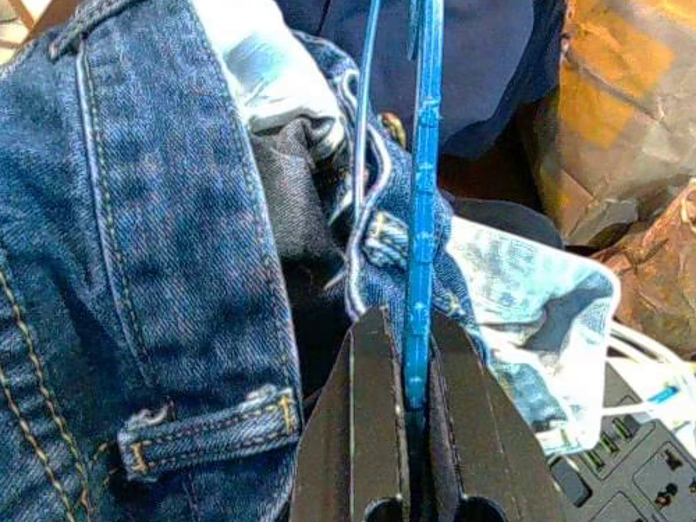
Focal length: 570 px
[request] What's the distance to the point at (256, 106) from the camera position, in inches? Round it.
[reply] Around 8 in.
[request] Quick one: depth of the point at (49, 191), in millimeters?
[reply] Close to 160 mm.
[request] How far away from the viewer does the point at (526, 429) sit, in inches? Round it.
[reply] 3 in from the camera.
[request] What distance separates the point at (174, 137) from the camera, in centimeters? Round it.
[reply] Somewhere near 17 cm.
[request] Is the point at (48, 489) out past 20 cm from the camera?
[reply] No.
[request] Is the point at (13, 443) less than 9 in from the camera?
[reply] Yes.
